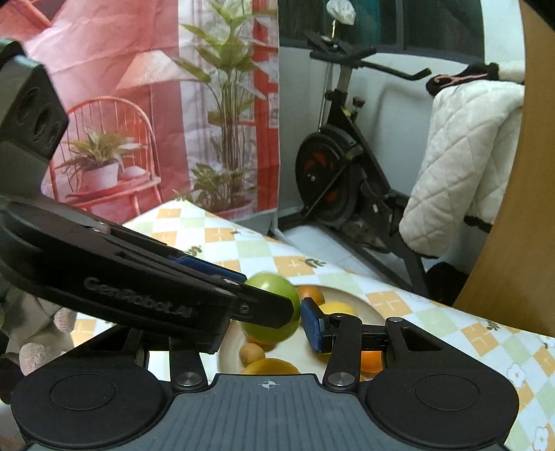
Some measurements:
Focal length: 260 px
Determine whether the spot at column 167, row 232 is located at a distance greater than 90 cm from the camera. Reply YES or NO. NO.
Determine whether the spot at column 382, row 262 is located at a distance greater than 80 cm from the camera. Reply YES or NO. YES.
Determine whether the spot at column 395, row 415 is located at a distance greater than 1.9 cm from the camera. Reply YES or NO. YES.
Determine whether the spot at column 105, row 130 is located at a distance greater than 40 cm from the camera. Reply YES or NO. YES.
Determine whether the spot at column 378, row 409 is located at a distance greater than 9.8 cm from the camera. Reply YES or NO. NO.
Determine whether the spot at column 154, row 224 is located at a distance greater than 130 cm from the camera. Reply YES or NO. NO.
